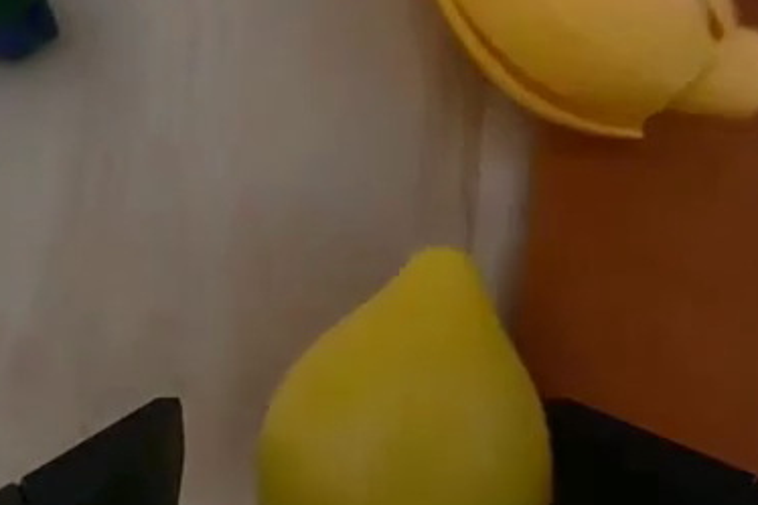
Distance between end-effector fingertips and the lemon near [402, 449]?
It measures 2.3cm.
